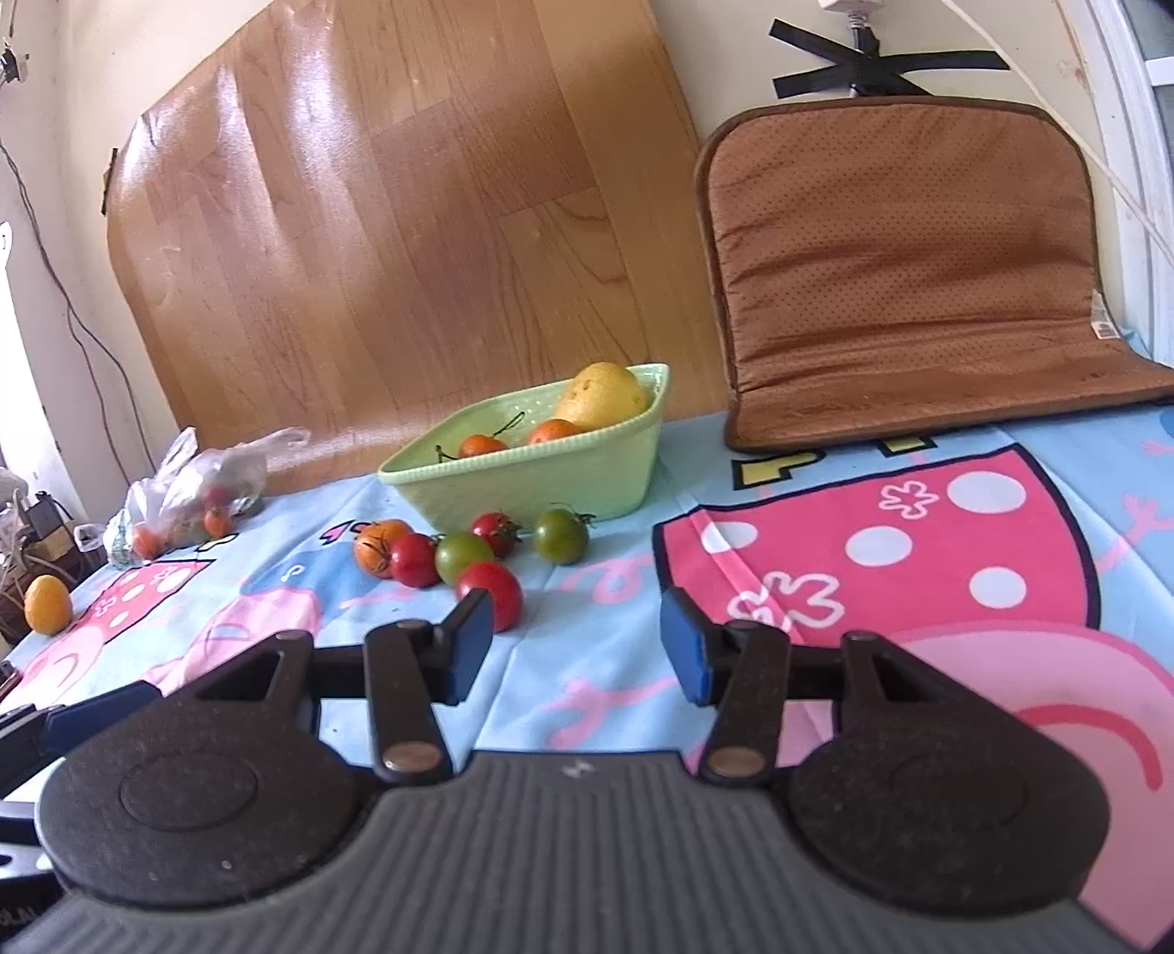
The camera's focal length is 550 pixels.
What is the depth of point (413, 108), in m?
0.38
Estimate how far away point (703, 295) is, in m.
0.43
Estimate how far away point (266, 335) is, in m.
0.54
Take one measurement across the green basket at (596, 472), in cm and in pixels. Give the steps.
Physical size ≈ 14.9 cm
Edges: (397, 489), (658, 434)
Size in the image = √((658 - 397)² + (489 - 434)²) = 267 px
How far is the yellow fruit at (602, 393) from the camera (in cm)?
38.4
